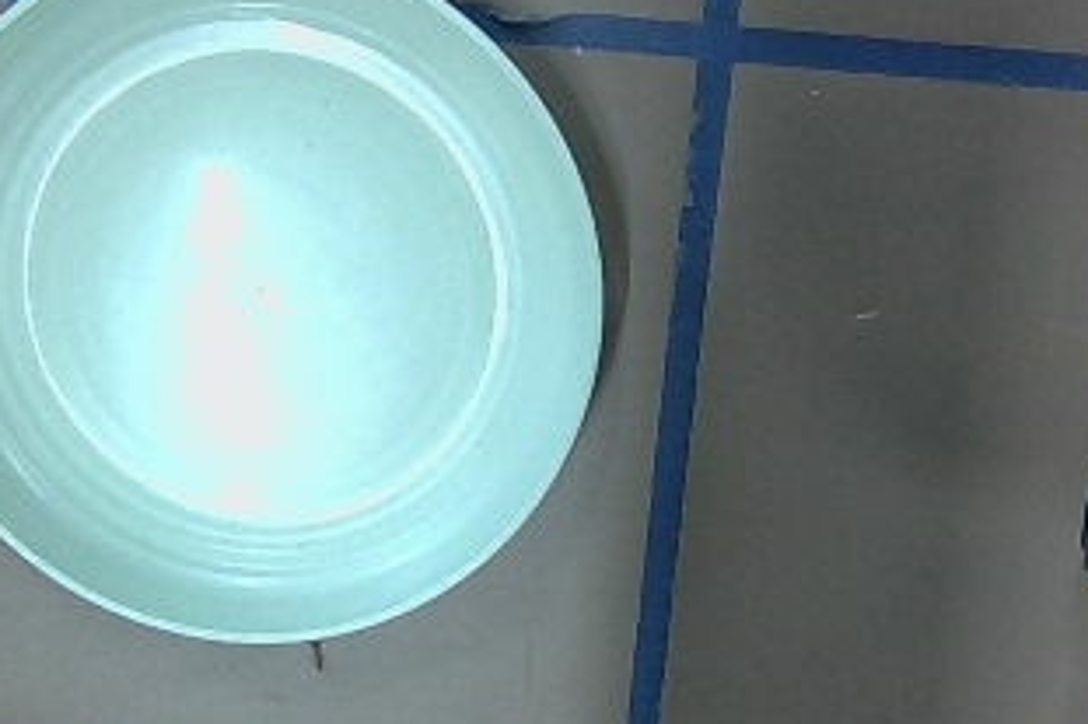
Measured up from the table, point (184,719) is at 0cm.
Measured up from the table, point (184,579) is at 2cm.
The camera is 47cm above the table.
